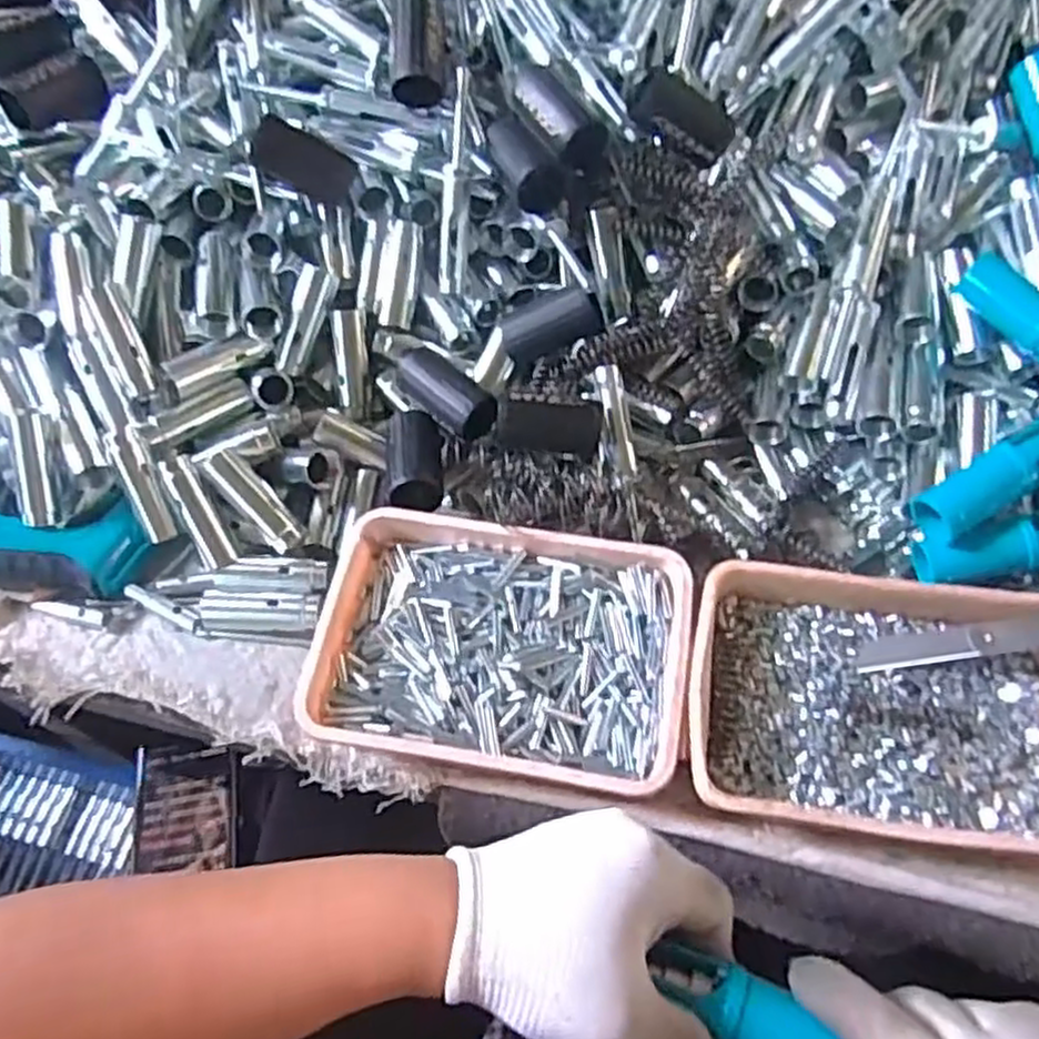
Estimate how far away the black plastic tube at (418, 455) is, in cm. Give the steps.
Edges: (412, 410), (415, 510)
Real size ≈ 6.1 cm
Size in pixels = √((415 − 412)² + (510 − 410)²) = 100 px
Focal length ≈ 830 px
Depth = focal length × real size / size in pixels = 830 × 6.1 / 100 = 50.6 cm
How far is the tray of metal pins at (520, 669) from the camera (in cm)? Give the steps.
Edges: (321, 613), (687, 682)
Real size ≈ 20.8 cm
Size in pixels = √((687 − 321)² + (682 − 613)²) = 372 px
Depth = focal length × real size / size in pixels = 830 × 20.8 / 372 = 46.4 cm
